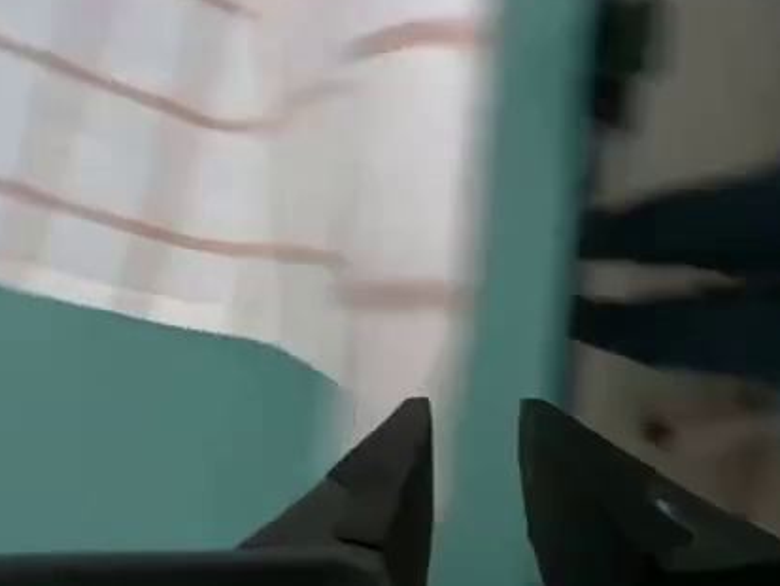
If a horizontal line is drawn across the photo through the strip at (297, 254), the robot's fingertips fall below it.
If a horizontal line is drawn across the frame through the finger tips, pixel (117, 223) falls above it.
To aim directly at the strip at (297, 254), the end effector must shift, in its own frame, down.
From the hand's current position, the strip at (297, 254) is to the left.
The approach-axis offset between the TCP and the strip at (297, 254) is 0.237 m.
